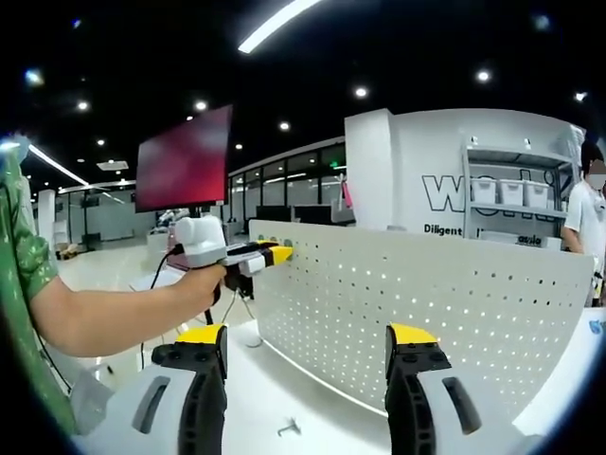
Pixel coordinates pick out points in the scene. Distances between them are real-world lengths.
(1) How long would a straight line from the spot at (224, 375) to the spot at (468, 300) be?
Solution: 261mm
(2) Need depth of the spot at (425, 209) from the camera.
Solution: 2291mm
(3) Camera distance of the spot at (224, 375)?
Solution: 78mm
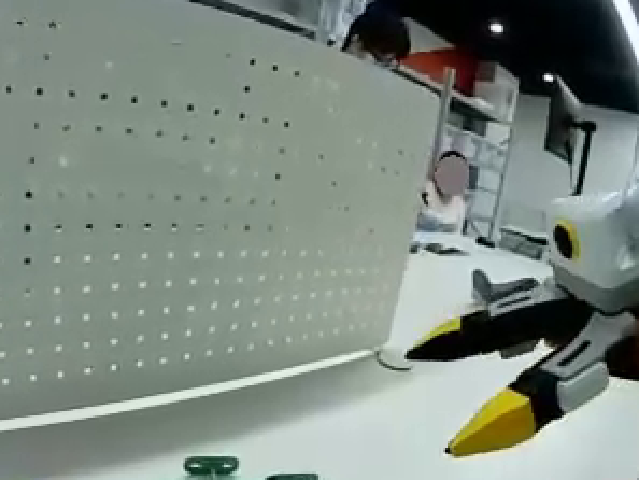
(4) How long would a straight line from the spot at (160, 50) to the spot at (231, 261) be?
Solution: 205mm
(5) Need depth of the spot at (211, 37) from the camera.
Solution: 354mm
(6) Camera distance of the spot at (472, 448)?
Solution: 203mm
